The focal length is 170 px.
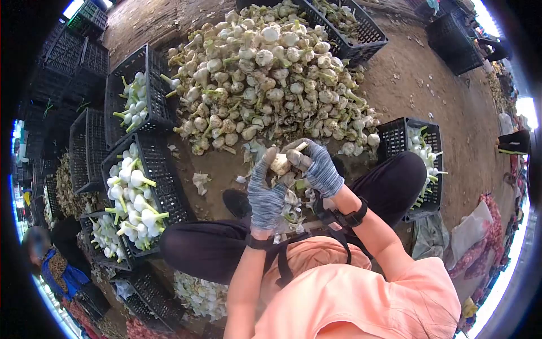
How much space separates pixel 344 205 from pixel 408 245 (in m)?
0.997

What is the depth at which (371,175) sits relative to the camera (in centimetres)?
46.7

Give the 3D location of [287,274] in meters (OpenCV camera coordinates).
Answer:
(0.024, 0.250, 0.372)

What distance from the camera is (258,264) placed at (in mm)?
331

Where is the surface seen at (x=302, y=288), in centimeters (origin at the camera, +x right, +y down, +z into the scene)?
(4.3, 19.8, 24.7)

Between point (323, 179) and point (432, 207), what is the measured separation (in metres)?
0.890

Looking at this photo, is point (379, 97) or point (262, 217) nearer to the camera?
point (262, 217)

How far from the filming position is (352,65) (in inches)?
31.42

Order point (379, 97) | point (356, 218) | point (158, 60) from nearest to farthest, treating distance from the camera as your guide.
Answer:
1. point (356, 218)
2. point (158, 60)
3. point (379, 97)

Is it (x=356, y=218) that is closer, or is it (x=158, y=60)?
(x=356, y=218)

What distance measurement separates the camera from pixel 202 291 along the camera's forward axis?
26.22 inches

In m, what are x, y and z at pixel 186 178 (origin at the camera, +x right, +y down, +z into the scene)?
(-0.421, 0.030, 0.734)

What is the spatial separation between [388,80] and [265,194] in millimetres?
1078

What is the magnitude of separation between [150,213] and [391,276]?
69.8 cm

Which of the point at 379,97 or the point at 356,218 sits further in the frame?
the point at 379,97

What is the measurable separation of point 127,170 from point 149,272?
651 mm

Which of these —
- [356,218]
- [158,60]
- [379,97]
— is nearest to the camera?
[356,218]

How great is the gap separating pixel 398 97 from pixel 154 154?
1367 millimetres

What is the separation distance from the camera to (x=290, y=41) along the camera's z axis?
454 mm

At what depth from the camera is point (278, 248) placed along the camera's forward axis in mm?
449

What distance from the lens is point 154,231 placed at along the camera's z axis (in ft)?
1.659

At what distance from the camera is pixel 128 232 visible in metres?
0.485

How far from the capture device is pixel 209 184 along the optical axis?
29.09 inches
